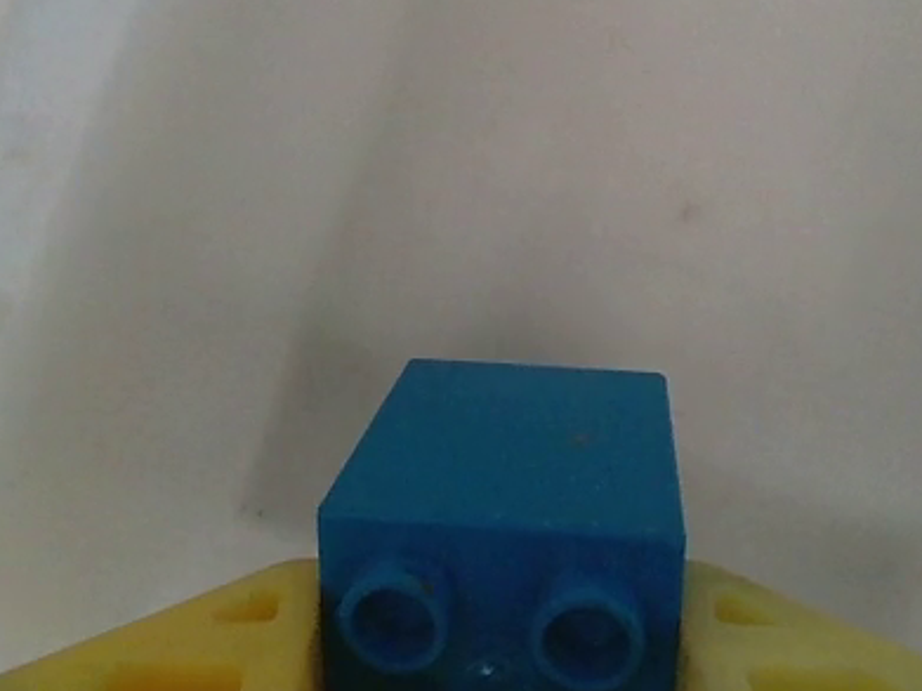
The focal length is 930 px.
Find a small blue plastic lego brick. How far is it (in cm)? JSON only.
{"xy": [503, 517], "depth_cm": 7.9}
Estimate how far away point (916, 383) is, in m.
0.13
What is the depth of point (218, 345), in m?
0.14
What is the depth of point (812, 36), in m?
0.13
